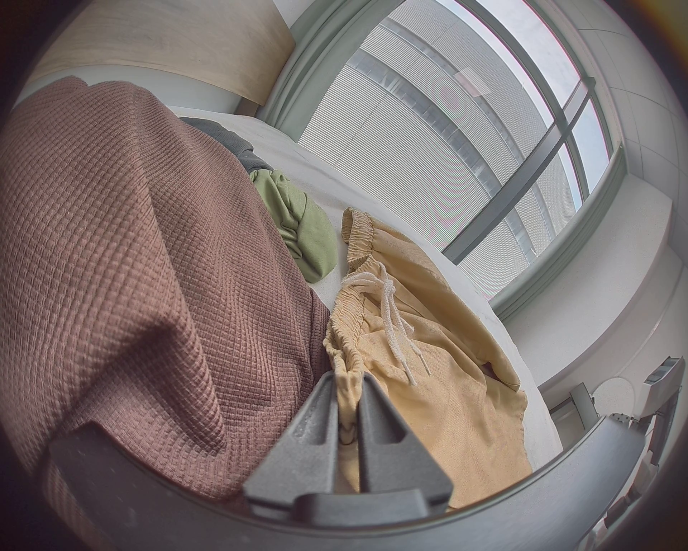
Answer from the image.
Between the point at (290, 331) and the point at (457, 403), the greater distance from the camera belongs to the point at (457, 403).
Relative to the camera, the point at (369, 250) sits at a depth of 22.0 centimetres.
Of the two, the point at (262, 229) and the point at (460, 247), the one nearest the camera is the point at (262, 229).
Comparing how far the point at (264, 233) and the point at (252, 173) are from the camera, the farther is the point at (252, 173).
